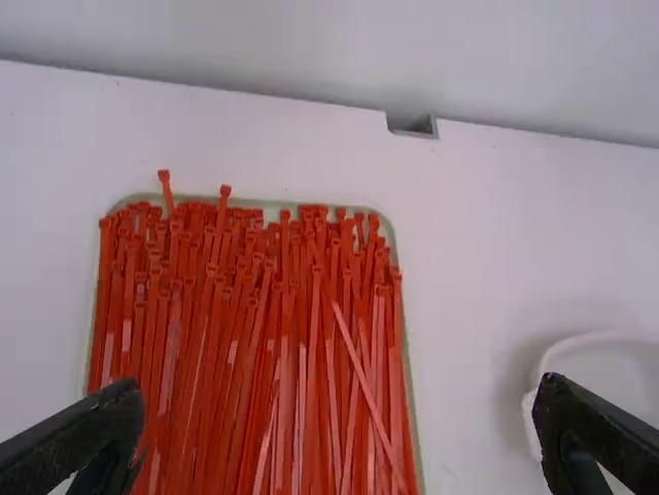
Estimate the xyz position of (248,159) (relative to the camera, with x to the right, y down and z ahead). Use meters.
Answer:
(-0.089, -0.091, 0.398)

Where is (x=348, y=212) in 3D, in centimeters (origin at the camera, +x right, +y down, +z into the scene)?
(1.0, -3.8, 40.3)

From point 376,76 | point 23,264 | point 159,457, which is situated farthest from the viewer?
point 376,76

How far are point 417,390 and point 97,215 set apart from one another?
0.321 meters

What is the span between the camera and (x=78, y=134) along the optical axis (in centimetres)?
35.6

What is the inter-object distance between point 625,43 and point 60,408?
0.625 meters

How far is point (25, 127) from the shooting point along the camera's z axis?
0.345 m

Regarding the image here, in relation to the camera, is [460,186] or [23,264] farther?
[460,186]

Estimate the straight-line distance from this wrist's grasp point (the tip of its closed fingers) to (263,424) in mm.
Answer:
247

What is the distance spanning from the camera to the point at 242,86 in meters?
0.437

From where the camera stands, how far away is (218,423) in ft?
0.995

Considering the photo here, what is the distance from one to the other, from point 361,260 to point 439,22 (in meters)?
0.240

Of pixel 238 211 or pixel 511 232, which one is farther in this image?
pixel 511 232

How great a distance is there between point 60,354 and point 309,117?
1.039ft

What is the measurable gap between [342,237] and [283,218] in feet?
0.191

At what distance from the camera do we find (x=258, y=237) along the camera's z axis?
1.191ft

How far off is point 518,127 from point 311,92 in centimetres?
29.3

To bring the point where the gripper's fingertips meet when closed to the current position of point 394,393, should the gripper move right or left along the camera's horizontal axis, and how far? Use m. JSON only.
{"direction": "right", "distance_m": 0.049}

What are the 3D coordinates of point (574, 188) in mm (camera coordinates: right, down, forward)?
(308, -82, 521)

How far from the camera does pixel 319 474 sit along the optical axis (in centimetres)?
31.3

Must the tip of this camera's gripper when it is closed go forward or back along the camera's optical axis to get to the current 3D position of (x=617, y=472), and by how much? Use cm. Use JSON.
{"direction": "back", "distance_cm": 2.6}

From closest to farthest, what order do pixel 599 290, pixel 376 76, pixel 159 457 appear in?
pixel 159 457 → pixel 376 76 → pixel 599 290

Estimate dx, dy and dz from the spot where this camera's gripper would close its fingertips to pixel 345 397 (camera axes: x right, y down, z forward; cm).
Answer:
(0.5, 8.9, 24.4)

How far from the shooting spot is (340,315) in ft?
1.173

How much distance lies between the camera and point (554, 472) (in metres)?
0.086

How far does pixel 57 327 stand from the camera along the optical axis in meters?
0.302

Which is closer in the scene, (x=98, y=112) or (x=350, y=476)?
(x=350, y=476)
